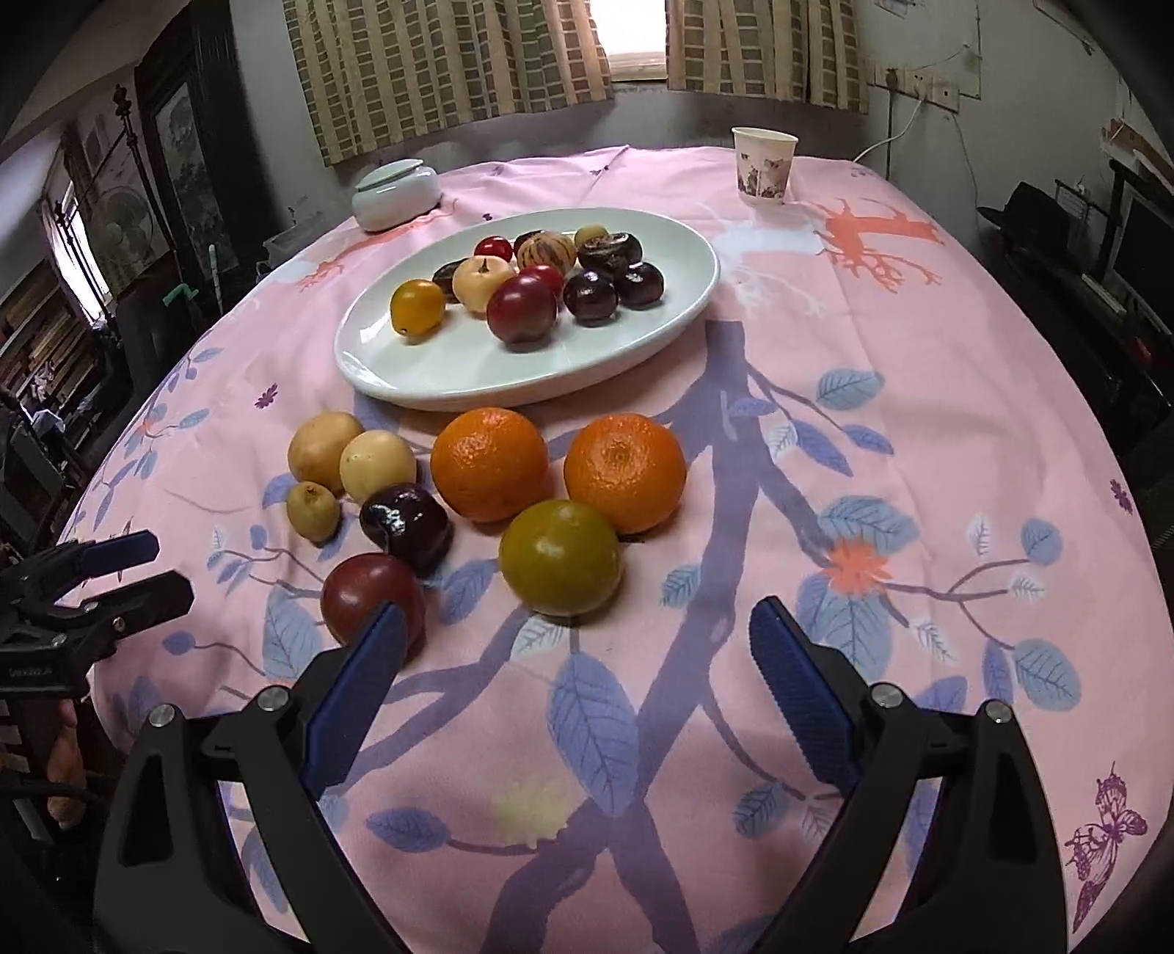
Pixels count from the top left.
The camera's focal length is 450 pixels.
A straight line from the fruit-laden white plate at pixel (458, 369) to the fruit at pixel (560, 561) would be 16.0 centimeters long.
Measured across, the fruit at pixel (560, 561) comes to 4.0 centimeters.
